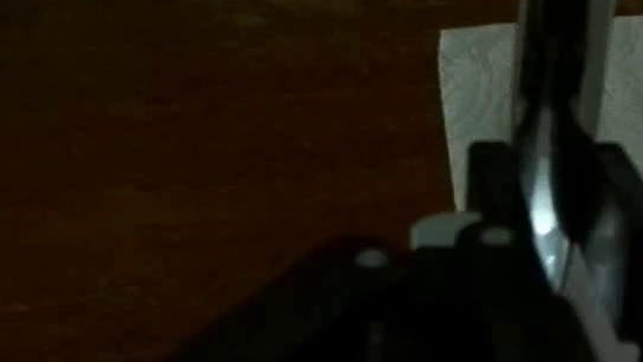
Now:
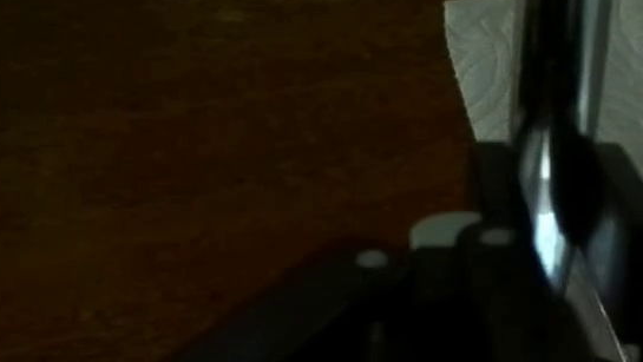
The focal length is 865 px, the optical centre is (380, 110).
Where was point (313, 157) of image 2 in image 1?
[306, 161]
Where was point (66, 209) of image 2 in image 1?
[92, 187]
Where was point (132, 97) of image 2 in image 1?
[155, 89]
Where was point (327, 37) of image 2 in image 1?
[332, 48]
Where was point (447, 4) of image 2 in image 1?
[443, 31]
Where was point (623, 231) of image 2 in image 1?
on the gripper
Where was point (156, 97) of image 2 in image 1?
[176, 91]
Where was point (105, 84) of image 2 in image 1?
[132, 75]
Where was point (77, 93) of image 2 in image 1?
[107, 81]
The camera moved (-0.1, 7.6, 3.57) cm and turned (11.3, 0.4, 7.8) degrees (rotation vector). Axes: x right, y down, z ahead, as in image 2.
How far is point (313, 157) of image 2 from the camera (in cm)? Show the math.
Match in image 1: (306, 161)
Lens distortion: small
With the camera's turn undone = (306, 161) rotated by (-11.3, -0.4, -7.8) degrees = (317, 347)
Disparity in y = 347 - 157 = 190 px
Pixels from centre = 347 - 110 = 237 px
Depth = (focal length * move down - pixels from centre * move ahead) / disparity = (865 * 7.6 - 237 * 3.57) / 190 = (6574 - 846.09) / 190 = 5727.91 / 190 = 30.1 cm
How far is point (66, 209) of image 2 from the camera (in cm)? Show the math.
Match in image 1: (92, 187)
Lens distortion: small
With the camera's turn undone = (92, 187) rotated by (-11.3, -0.4, -7.8) degrees = (98, 406)
Disparity in y = 406 - 209 = 197 px
Pixels from centre = 406 - 110 = 296 px
Depth = (focal length * move down - pixels from centre * move ahead) / disparity = (865 * 7.6 - 296 * 3.57) / 197 = (6574 - 1056.72) / 197 = 5517.28 / 197 = 28.0 cm
